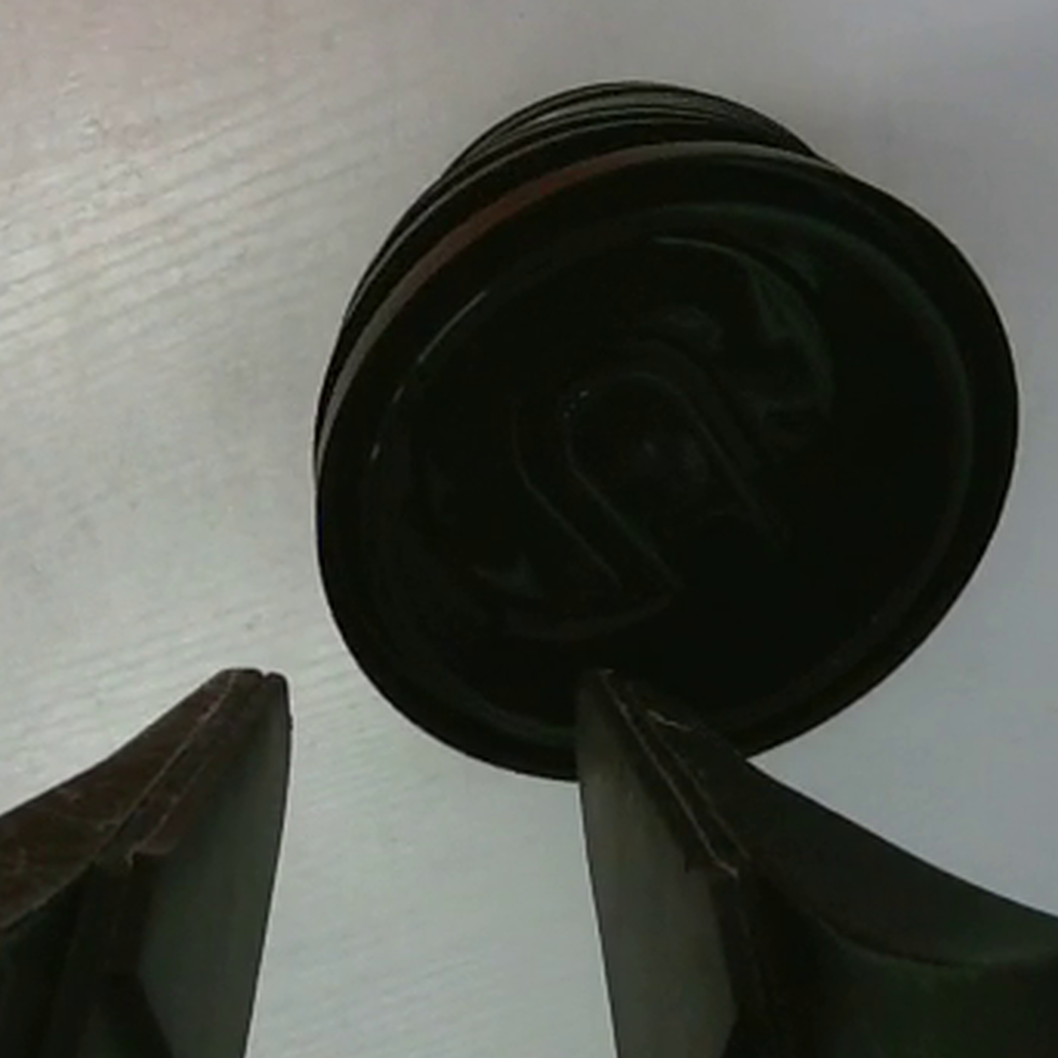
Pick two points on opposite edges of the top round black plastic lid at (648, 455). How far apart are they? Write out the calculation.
Physical size ≈ 8.6 cm
Edge pixels: (463, 749), (831, 167)
Size in pixels = √((831 - 463)² + (749 - 167)²) = 689 px
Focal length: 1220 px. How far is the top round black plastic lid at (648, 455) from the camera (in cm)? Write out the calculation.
Distance from the camera = focal length · physical size / size in pixels = 1220 · 8.6 / 689 = 15.2 cm
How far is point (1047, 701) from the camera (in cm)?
28.0
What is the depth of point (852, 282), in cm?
14.4
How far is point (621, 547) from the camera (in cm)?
15.7
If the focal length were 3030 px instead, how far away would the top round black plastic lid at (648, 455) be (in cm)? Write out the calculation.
Distance from the camera = focal length · physical size / size in pixels = 3030 · 8.6 / 689 = 37.8 cm
